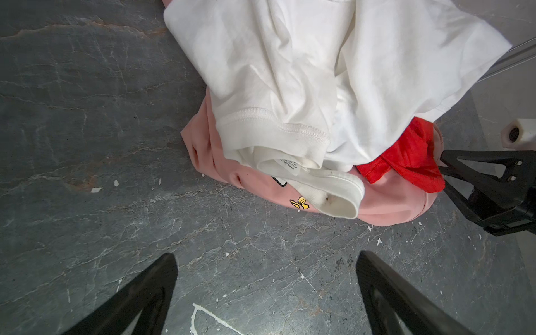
Query: Relative to where the white garment at 261,49 is, is the bright red cloth at 408,157 farther from the lens or closer to it?
[A] farther
[B] closer
Result: A
Query: Toward the bright red cloth at 408,157, does the white garment at 261,49 need to move up or down in the image?
[A] down
[B] up
Result: A
Query: Horizontally in the photo, is the path from the bright red cloth at 408,157 to the white garment at 261,49 to the right or to the left?
[A] right
[B] left
Result: B
